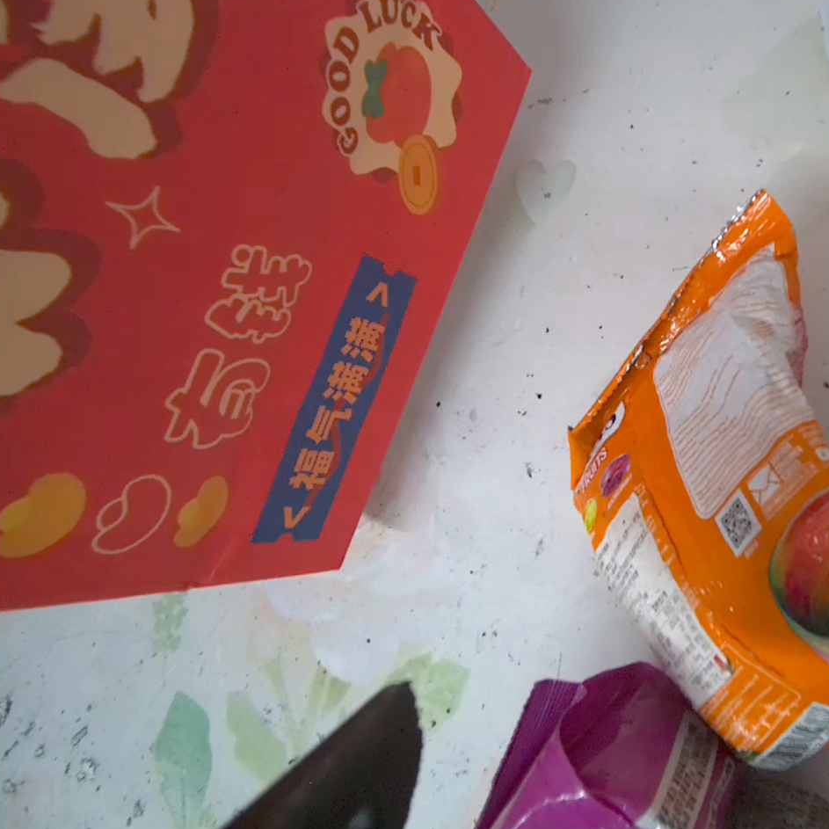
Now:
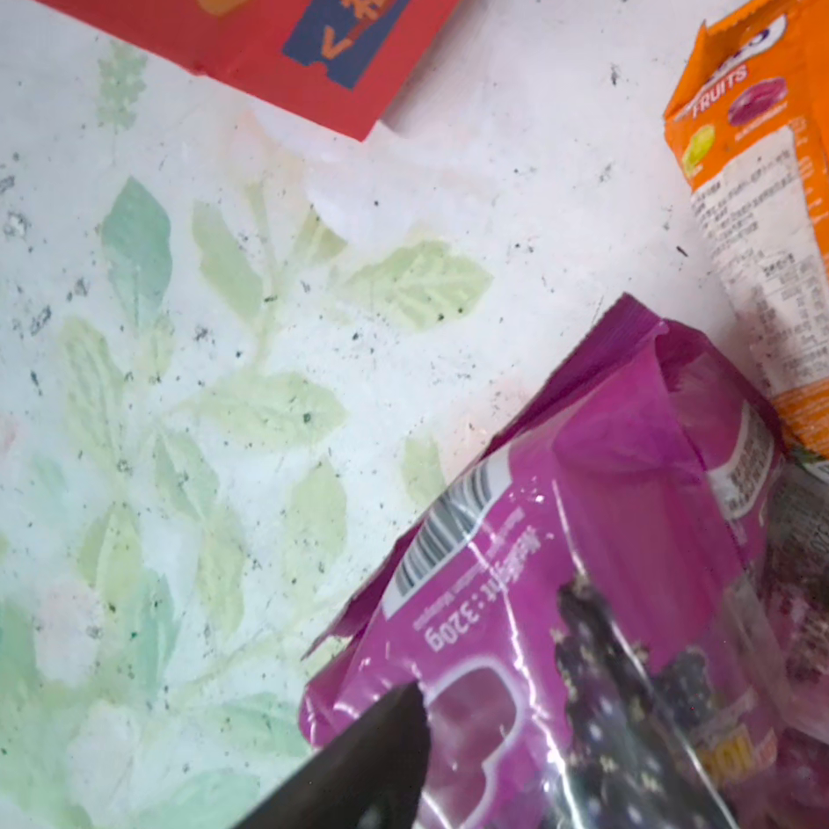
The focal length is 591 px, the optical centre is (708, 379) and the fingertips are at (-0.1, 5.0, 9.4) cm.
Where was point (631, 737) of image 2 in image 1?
out of view
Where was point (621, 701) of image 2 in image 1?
out of view
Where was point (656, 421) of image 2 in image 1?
[571, 798]
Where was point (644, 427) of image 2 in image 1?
[564, 808]
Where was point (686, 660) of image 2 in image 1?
out of view
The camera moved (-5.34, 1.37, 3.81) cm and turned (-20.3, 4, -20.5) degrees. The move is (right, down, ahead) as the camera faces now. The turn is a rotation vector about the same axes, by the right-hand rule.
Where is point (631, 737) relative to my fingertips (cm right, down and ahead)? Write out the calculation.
Match in image 1: out of view, so can't triangulate
Depth ≈ 11.4 cm
Right of the camera ≈ -1.5 cm
Down from the camera ≈ 6.4 cm
From the fingertips = (right, down, depth) - fingertips = (-1.5, 6.4, 11.4) - (-0.1, 5.0, 9.4) = (-1.4, 1.4, 2.0) cm
Between the fingers? no
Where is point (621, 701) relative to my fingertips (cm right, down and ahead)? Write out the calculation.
Match in image 1: out of view, so can't triangulate
Depth ≈ 11.4 cm
Right of the camera ≈ -1.7 cm
Down from the camera ≈ 5.8 cm
From the fingertips = (right, down, depth) - fingertips = (-1.7, 5.8, 11.4) - (-0.1, 5.0, 9.4) = (-1.6, 0.8, 2.0) cm
Between the fingers? maybe
